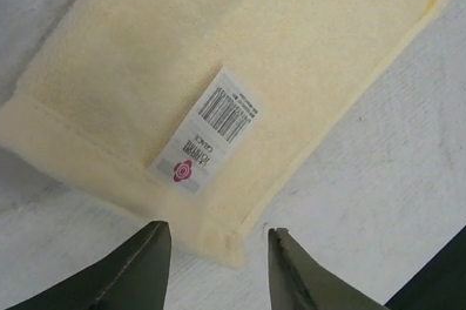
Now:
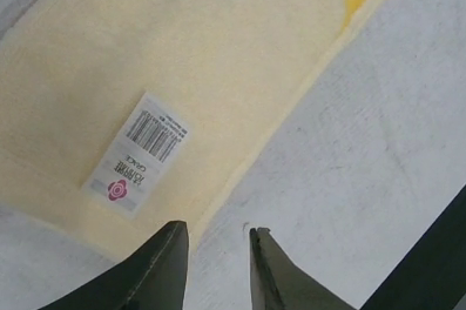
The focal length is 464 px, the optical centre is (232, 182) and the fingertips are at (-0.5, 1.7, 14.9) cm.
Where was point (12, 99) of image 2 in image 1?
[86, 69]
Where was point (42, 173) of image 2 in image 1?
[110, 151]
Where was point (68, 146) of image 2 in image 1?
[139, 122]
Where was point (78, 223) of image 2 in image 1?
[140, 204]
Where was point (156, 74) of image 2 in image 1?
[234, 48]
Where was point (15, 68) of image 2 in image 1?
[92, 35]
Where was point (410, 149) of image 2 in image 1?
[463, 145]
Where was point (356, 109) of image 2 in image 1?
[418, 101]
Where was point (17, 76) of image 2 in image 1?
[92, 44]
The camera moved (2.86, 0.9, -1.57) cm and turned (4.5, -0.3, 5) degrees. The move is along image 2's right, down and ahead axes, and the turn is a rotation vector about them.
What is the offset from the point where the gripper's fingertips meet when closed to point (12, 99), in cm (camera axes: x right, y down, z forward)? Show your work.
In image 1: (86, 69)
Lens distortion: small
Without the rotation = (86, 69) rotated by (-4.5, 0.3, -5) degrees = (83, 120)
Disparity in x = 83 - 12 = 71 px
Pixels from centre = 83 - 232 = -149 px
Depth = (focal length * move right - pixels from centre * move ahead) / disparity = (464 * 2.86 - (-149) * (-1.57)) / 71 = (1327.04 - 233.93) / 71 = 1093.11 / 71 = 15.4 cm
Right of the camera = (x - centre x) * depth / focal length = (12 - 232) * 15.4 / 464 = -7.3 cm
Down from the camera = (y - centre y) * depth / focal length = (99 - 182) * 15.4 / 464 = -2.8 cm
From the fingertips = (right, down, depth) - fingertips = (-7.3, -2.8, 15.4) - (-0.5, 1.7, 14.9) = (-6.8, -4.5, 0.5) cm
Between the fingers? no
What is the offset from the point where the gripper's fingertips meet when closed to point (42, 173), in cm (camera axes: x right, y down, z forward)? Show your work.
In image 1: (110, 151)
Lens distortion: small
Without the rotation = (110, 151) rotated by (-4.5, 0.3, -5) degrees = (112, 198)
Disparity in x = 112 - 42 = 70 px
Pixels from centre = 112 - 232 = -120 px
Depth = (focal length * move right - pixels from centre * move ahead) / disparity = (464 * 2.86 - (-120) * (-1.57)) / 70 = (1327.04 - 188.4) / 70 = 1138.64 / 70 = 16.3 cm
Right of the camera = (x - centre x) * depth / focal length = (42 - 232) * 16.3 / 464 = -6.7 cm
Down from the camera = (y - centre y) * depth / focal length = (173 - 182) * 16.3 / 464 = -0.3 cm
From the fingertips = (right, down, depth) - fingertips = (-6.7, -0.3, 16.3) - (-0.5, 1.7, 14.9) = (-6.2, -2.0, 1.4) cm
Between the fingers? no
